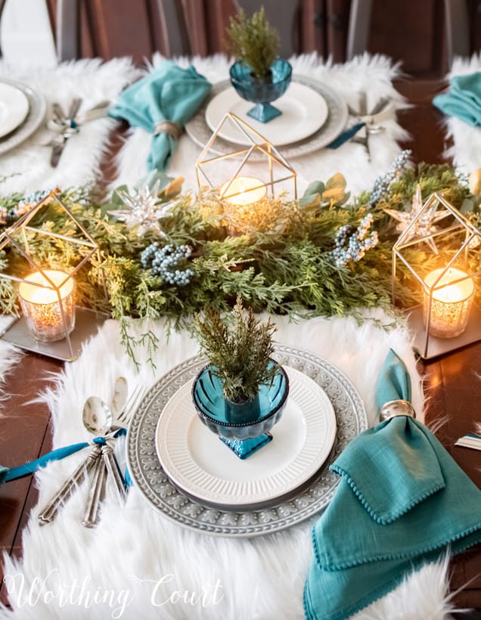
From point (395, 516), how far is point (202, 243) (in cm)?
53

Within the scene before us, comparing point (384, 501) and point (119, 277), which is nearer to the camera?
point (384, 501)

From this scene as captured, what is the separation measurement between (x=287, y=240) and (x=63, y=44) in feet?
3.25

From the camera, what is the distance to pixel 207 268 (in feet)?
3.64

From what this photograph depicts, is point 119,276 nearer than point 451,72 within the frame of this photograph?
Yes

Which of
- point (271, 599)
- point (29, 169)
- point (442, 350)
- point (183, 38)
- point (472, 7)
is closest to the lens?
point (271, 599)

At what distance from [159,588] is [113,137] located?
0.98 metres

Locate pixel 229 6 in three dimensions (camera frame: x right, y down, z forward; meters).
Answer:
(-0.04, -1.02, 2.57)

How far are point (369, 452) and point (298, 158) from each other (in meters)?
0.73

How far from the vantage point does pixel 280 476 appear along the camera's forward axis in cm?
84

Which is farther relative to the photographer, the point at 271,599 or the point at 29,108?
the point at 29,108

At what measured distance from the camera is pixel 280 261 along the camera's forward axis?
3.67 ft

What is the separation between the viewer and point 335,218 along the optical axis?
1162 millimetres

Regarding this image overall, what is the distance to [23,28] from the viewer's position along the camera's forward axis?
3.54 meters

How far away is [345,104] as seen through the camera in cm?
150

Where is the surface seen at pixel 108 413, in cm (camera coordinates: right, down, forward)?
(-16, 13, 94)

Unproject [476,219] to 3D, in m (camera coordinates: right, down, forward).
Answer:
(0.35, -0.13, 1.14)

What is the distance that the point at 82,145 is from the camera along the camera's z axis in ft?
4.80

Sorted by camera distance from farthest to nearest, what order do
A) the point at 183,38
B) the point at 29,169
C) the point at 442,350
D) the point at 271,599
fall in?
1. the point at 183,38
2. the point at 29,169
3. the point at 442,350
4. the point at 271,599

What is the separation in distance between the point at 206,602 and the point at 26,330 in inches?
20.2

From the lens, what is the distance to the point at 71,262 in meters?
1.14

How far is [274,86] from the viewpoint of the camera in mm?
1395

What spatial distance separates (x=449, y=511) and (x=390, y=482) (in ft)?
0.21
